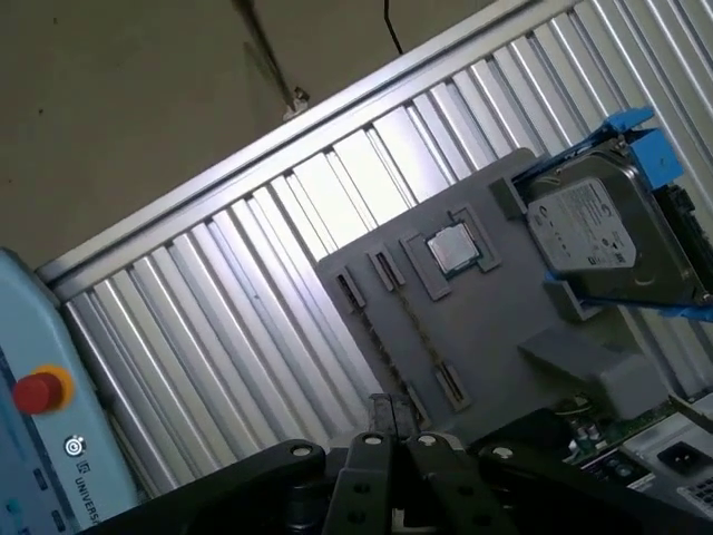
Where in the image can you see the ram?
[414, 326]

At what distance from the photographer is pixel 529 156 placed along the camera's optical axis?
0.367m

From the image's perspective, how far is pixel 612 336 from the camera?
0.368m

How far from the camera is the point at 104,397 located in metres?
0.376

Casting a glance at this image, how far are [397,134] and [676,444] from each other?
341 mm

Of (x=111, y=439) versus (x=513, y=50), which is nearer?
(x=111, y=439)

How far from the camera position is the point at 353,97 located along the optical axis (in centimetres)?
37.1

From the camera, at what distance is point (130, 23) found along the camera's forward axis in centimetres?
115.6

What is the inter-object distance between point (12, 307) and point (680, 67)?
1.898 ft

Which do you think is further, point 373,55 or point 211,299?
point 373,55

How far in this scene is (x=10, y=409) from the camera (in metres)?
0.343

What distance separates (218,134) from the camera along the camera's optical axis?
3.780 feet

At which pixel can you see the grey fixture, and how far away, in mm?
[490,336], 367 mm

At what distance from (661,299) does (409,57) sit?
265 mm

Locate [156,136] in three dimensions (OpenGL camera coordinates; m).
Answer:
(-0.531, 0.359, -1.156)

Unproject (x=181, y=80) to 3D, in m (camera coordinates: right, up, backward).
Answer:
(-0.466, 0.506, -1.155)

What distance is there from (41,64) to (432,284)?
4.395 ft

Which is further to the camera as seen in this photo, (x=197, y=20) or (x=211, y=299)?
(x=197, y=20)

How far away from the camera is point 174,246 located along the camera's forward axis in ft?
1.245
